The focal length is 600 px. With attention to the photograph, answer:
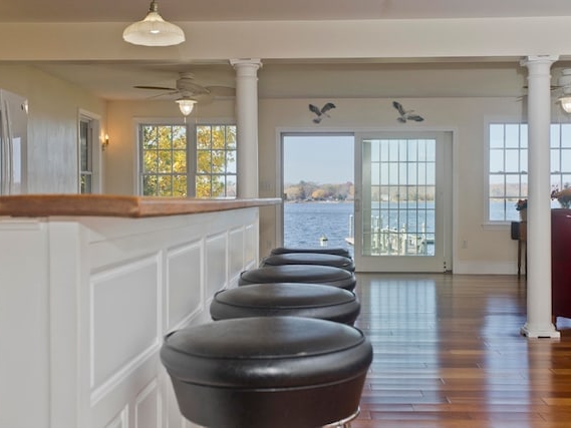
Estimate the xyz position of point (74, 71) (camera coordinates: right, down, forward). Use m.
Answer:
(-2.18, -1.47, 6.22)

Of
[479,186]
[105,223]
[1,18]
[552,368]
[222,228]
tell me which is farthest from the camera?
[479,186]

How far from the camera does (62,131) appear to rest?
681 centimetres

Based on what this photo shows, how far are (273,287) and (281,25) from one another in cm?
318

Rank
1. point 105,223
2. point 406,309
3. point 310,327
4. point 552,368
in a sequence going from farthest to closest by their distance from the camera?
1. point 406,309
2. point 552,368
3. point 310,327
4. point 105,223

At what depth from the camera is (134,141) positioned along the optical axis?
8.25m

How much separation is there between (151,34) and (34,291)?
267cm

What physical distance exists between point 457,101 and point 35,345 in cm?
776

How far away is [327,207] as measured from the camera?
16100 millimetres

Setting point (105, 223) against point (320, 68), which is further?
point (320, 68)

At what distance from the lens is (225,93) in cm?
569

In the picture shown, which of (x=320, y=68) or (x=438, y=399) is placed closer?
(x=438, y=399)

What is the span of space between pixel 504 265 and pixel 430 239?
3.38 ft

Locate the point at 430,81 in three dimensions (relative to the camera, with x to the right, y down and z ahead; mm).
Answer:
(1664, -1525, 6891)

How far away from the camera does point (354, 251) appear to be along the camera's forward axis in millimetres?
8124

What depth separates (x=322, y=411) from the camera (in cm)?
106

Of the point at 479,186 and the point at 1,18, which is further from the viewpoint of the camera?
the point at 479,186

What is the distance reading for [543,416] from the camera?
2798mm

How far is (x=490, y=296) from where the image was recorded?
624cm

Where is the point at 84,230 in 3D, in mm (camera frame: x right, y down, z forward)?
(-316, 25, 946)

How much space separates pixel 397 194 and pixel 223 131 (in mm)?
2534

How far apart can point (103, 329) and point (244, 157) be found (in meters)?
3.68

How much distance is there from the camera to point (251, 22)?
4495mm
